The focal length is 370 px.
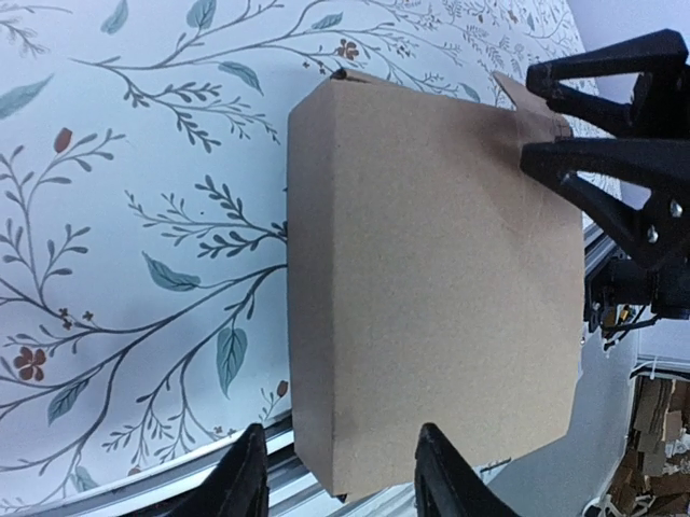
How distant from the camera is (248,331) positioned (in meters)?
0.166

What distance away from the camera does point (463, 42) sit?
26.2 cm

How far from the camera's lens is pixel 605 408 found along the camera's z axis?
1.449 feet

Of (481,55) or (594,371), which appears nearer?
(481,55)

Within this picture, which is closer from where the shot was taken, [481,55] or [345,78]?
[345,78]

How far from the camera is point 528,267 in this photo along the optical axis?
157mm

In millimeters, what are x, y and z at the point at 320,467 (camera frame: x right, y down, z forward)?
(-9, 94, 141)

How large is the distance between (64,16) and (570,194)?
0.799 feet

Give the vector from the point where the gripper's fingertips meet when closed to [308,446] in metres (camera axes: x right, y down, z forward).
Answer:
(-0.015, 0.036, 0.060)

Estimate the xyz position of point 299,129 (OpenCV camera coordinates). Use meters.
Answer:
(-0.020, -0.057, 0.164)

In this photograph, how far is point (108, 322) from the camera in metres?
0.132

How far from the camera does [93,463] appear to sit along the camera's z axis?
122 millimetres

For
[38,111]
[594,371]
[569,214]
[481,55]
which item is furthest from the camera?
[594,371]

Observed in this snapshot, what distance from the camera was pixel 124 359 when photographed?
0.443ft

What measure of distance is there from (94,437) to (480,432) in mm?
176

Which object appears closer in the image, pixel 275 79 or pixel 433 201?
pixel 433 201

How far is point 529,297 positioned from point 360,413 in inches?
3.70

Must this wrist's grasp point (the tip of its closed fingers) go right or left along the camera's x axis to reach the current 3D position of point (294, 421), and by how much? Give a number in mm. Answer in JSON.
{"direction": "left", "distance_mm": 24}

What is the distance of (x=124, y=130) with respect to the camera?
0.137m

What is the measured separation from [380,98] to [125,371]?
157 millimetres

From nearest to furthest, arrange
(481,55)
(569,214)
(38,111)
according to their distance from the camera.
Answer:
1. (38,111)
2. (569,214)
3. (481,55)

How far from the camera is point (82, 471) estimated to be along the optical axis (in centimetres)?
11.8

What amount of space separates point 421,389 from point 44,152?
0.617 ft

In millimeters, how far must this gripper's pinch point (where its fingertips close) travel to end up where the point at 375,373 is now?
45

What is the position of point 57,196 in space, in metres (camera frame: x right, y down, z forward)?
(-0.119, -0.024, 0.121)

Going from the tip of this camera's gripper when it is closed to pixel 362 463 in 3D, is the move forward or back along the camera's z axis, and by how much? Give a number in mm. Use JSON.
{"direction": "forward", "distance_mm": 41}

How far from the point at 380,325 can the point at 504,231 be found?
71 millimetres
